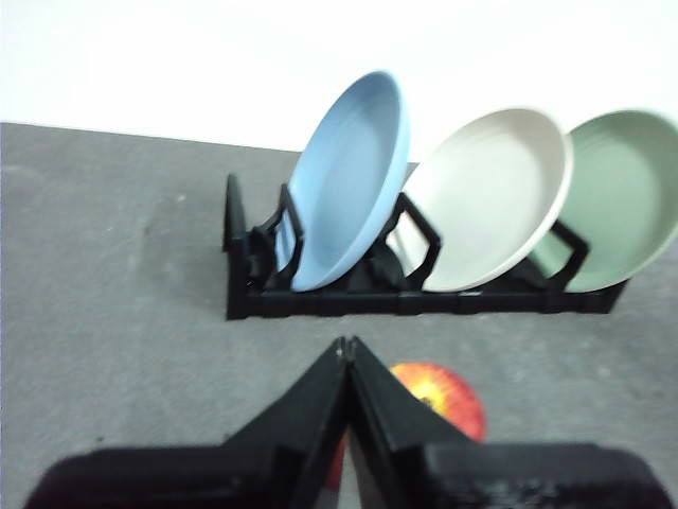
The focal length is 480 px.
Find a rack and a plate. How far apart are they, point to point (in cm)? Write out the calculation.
Rack: at (375, 286), depth ≈ 46.8 cm
Plate: at (346, 179), depth ≈ 44.9 cm
Difference across the image ≈ 10.5 cm
Depth difference = 46.8 - 44.9 = 1.9 cm
Total distance = √(difference across the image² + depth difference²) = √(10.5² + 1.9²) = 10.7 cm
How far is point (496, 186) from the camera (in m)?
0.482
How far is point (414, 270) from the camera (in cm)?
45.1
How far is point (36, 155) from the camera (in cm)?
58.5
